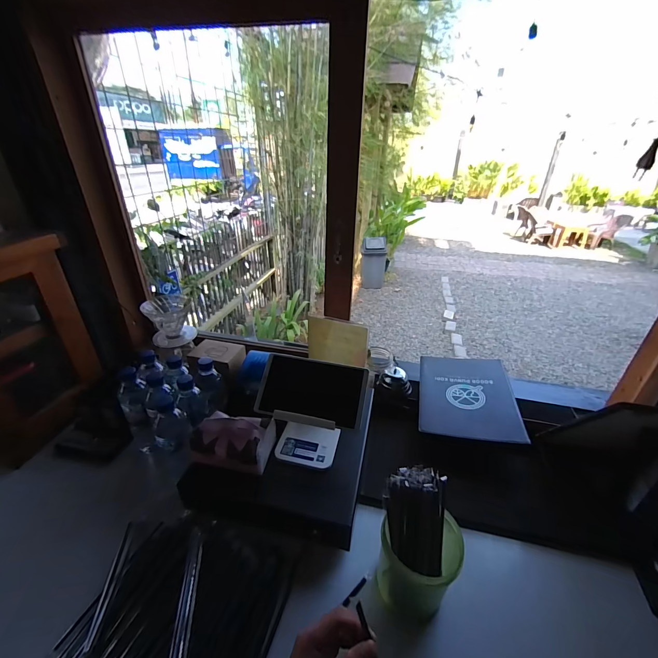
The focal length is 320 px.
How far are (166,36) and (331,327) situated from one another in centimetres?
203.3

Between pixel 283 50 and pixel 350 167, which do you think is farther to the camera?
pixel 283 50

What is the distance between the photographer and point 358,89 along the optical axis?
638mm

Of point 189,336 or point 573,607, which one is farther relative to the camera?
point 189,336

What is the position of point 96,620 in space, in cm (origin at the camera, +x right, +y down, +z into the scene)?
(-34.6, 43.4, 47.5)

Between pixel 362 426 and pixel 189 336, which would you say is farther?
pixel 189 336

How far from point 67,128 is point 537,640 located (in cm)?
137.3

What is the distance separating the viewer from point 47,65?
680mm

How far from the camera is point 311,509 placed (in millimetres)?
615

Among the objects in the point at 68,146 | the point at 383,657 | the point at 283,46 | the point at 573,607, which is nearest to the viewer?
the point at 383,657

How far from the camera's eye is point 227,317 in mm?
2810

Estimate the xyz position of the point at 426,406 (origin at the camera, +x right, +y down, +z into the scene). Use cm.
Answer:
(25.0, 19.8, 81.9)

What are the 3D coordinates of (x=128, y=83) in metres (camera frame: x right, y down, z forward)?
(-0.977, -1.194, 1.555)

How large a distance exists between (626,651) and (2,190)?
1.441 m

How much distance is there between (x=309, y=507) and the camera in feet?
2.018

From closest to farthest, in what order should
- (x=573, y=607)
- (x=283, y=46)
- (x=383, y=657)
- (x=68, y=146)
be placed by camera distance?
1. (x=383, y=657)
2. (x=573, y=607)
3. (x=68, y=146)
4. (x=283, y=46)

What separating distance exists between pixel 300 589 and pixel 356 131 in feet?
2.845

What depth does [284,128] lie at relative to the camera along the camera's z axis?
2497mm

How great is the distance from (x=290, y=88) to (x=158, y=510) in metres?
2.780

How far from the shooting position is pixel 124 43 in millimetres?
1480

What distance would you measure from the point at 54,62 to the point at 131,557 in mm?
1012

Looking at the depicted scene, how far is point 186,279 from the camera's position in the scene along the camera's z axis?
2193mm

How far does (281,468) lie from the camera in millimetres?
628
